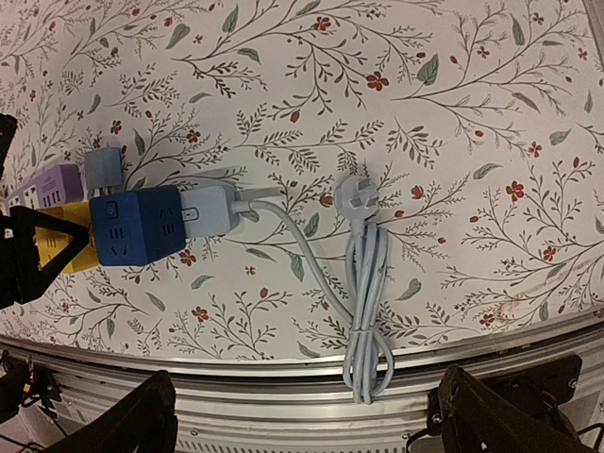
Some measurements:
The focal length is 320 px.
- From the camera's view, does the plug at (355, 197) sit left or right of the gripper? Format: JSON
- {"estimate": "right"}
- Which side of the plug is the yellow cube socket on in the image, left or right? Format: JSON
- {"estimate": "left"}
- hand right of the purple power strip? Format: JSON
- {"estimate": true}
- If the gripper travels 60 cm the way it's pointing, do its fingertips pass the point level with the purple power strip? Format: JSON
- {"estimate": true}
